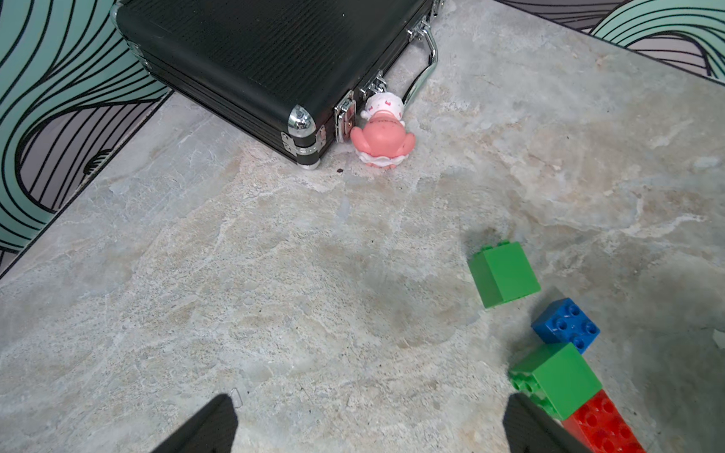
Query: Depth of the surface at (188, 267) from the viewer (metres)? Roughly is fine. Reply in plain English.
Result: Relative to the camera, the surface at (188, 267) sits at a depth of 0.23 m.
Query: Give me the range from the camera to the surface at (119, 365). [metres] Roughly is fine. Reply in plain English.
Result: Seen from the camera, the surface at (119, 365) lies at a depth of 0.20 m.
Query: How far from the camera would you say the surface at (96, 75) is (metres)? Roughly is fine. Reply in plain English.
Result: Measured from the camera, the surface at (96, 75) is 0.28 m away.
